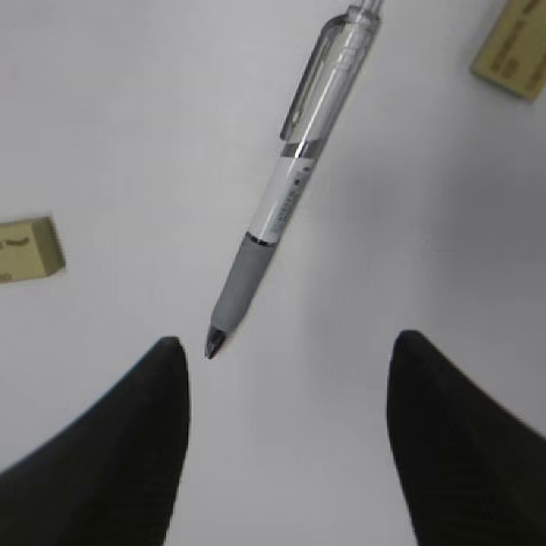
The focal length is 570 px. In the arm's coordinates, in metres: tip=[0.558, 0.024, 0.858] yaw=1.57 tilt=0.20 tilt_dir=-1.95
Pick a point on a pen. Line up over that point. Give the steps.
Pen: at (286, 203)
Where the gripper would land: (332, 240)
Error right in the image ≈ -0.015 m
Error up in the image ≈ 0.014 m
Image right, in the arm's axes = (cos(yaw), sin(yaw)) = (cos(1.57), sin(1.57)) = (0.001, 1.000)
Image up, in the arm's axes = (-sin(yaw), cos(yaw)) = (-1.000, 0.001)
Move = error right · image right + error up · image up = -0.015 · (0.001, 1.000) + 0.014 · (-1.000, 0.001) = (-0.014, -0.015) m
Goal = tip + move = (0.558, 0.024) + (-0.014, -0.015) = (0.544, 0.009) m
Length of the move = √((-0.014)² + (-0.015)²) = 0.021 m
Lined up before the move (within 0.02 m)? 0.021 ≥ 0.02, so no
